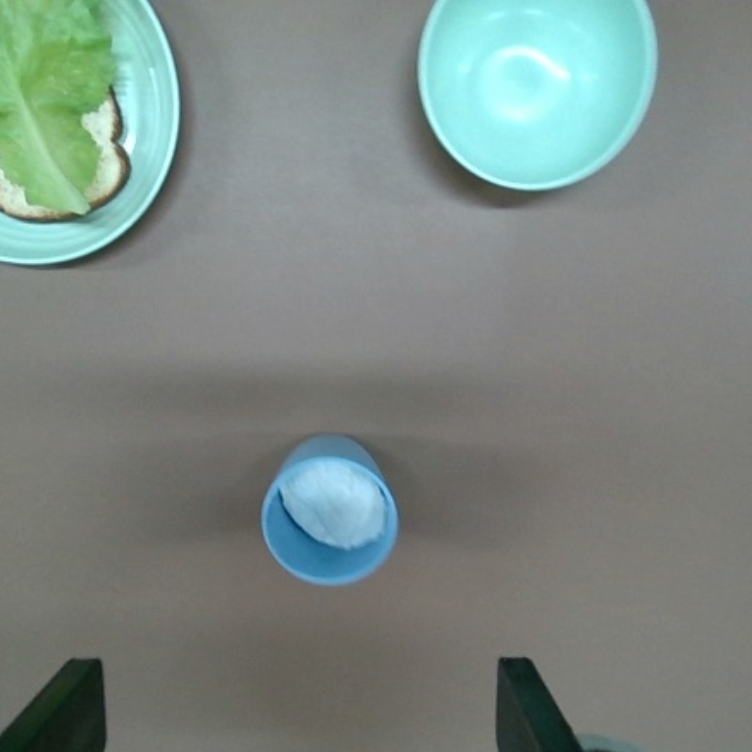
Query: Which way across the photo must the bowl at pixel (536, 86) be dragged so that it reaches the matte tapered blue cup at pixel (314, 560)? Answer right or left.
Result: Left.
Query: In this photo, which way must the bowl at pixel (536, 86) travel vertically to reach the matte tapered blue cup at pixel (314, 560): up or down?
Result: Down.
